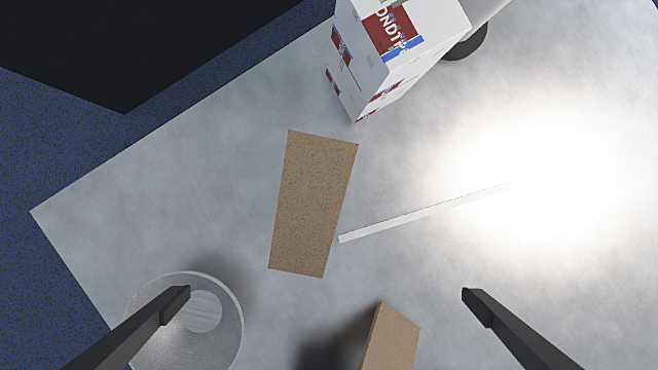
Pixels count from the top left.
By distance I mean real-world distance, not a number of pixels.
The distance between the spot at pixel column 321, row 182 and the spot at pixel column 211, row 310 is 24.2 centimetres.
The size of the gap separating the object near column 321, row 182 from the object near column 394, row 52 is 4.3 centimetres.
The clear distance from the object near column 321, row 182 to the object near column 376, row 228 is 0.9 centimetres.
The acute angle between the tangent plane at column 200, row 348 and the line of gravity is 36°.
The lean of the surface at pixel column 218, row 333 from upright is 38°.
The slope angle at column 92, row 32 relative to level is 90°.
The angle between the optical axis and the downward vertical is 3°.
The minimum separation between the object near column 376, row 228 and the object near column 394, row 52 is 14.1 centimetres.
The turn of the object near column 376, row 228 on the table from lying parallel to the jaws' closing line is 18°.
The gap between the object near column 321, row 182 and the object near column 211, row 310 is 6.2 centimetres.
